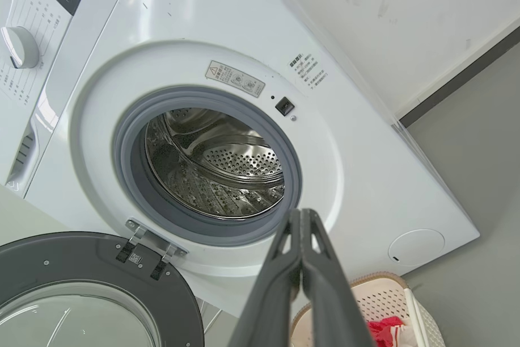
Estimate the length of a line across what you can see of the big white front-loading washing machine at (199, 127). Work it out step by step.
Physical size ~ 83.8 cm
Edges: (4, 23), (440, 256)
Size in the image = sqrt((440 - 4)**2 + (256 - 23)**2) = 494 px
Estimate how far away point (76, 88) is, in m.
0.408
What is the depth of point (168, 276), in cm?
59.4
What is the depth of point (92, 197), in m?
0.543
